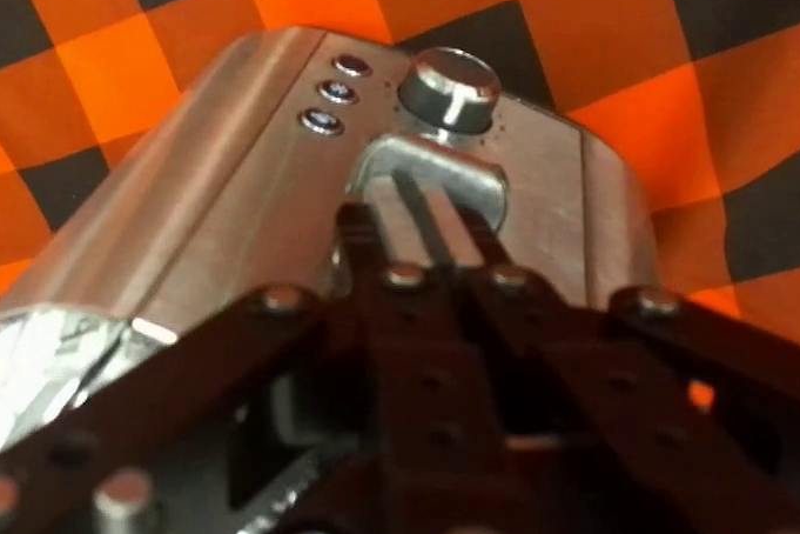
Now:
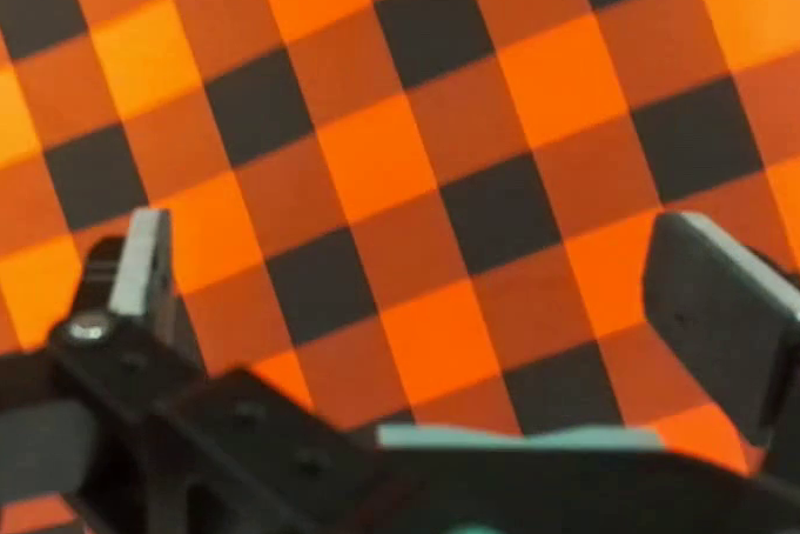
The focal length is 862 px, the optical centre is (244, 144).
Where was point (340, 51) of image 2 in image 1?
out of view
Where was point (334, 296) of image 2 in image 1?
out of view
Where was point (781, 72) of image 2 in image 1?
out of view
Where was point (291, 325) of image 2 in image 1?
out of view
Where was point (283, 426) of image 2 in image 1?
on the gripper
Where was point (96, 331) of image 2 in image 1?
on the gripper
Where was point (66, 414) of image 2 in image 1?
on the gripper
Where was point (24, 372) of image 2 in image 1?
on the gripper
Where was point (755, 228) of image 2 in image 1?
out of view
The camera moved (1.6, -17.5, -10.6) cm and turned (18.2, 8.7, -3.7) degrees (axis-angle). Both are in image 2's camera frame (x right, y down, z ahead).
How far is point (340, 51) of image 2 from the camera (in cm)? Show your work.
Match in image 1: out of view, so can't triangulate
Depth ≈ 37.9 cm
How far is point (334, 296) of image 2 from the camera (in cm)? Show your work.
Match in image 1: out of view, so can't triangulate
Depth ≈ 38.4 cm
